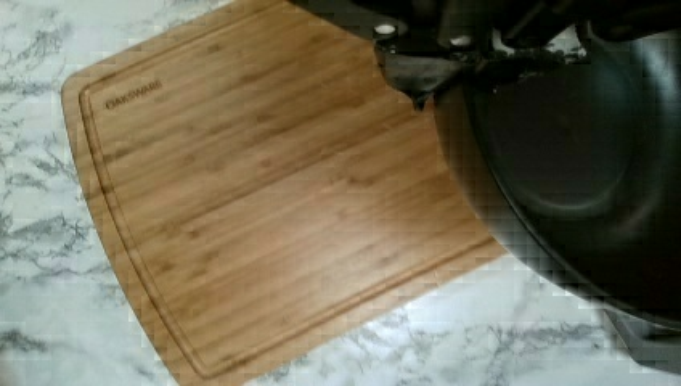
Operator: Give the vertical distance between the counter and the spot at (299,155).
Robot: 0.018 meters.
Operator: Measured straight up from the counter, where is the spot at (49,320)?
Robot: 0.000 meters.
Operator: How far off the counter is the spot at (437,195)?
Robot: 0.018 meters.
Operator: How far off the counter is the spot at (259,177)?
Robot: 0.017 meters.
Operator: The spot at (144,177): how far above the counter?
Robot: 0.018 meters.
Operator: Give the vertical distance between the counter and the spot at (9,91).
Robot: 0.000 meters.
